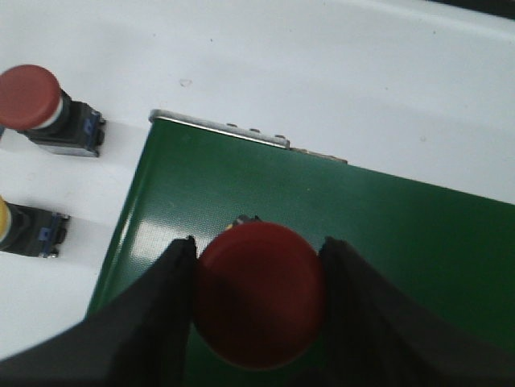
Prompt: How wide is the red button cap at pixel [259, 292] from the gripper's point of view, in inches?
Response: Just about 1.4 inches.

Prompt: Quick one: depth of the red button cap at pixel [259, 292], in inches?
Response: The red button cap at pixel [259, 292] sits about 4.3 inches away.

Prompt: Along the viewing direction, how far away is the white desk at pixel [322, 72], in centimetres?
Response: Roughly 31.9 centimetres.

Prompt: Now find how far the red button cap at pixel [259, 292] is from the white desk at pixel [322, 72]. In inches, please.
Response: The distance is about 9.6 inches.

